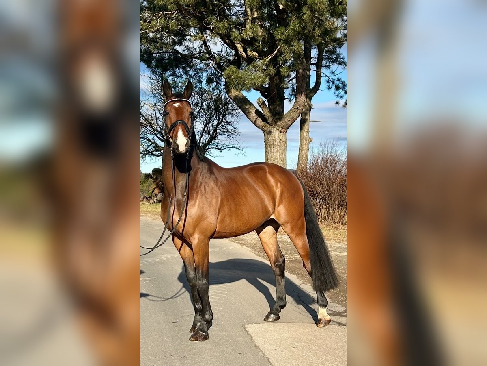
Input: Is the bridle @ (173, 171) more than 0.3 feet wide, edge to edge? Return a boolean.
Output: True
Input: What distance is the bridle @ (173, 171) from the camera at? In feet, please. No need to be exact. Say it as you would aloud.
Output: Seventeen feet
